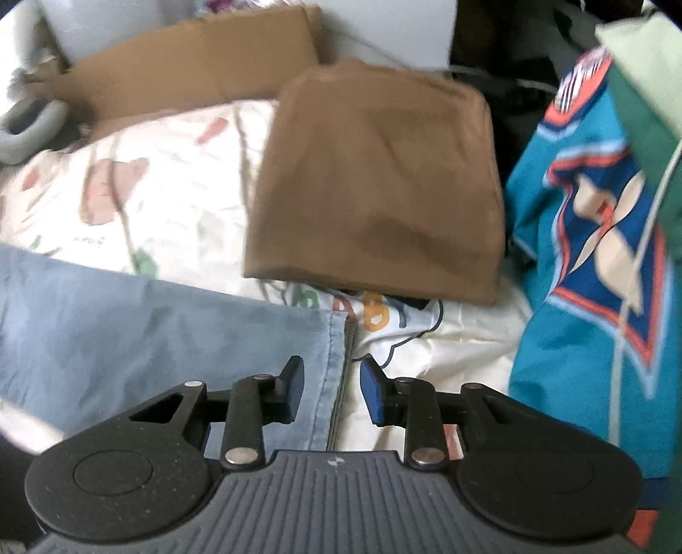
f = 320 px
Distance from camera to the surface at column 571, row 245: does it exceed 40 cm? Reply YES or NO.
=> NO.
So which is further, the jeans located at column 171, row 324 or the surface at column 559, row 250? Reply in plain English.
=> The farther one is the jeans located at column 171, row 324.
hey which is further back, the surface at column 547, row 212 or the surface at column 512, row 63
Reply in plain English.
=> The surface at column 512, row 63 is further.
